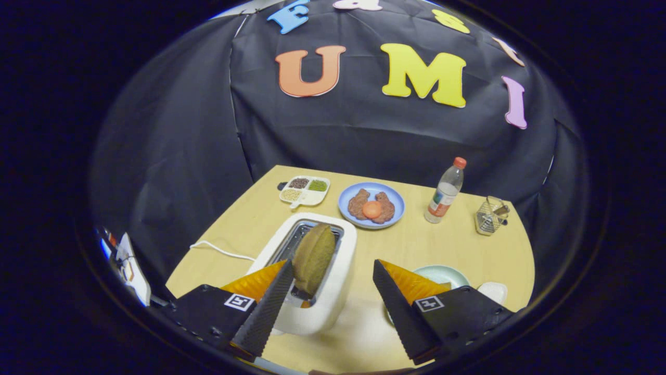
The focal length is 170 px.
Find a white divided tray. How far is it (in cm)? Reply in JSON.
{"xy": [311, 198], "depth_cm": 51.9}
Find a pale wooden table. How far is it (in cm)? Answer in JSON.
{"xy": [447, 245], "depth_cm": 36.7}
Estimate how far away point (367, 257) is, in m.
0.355
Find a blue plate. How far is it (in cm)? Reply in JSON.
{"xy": [346, 200], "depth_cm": 51.6}
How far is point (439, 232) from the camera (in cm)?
41.0
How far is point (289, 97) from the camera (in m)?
0.605
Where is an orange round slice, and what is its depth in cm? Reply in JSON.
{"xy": [372, 209], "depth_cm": 46.0}
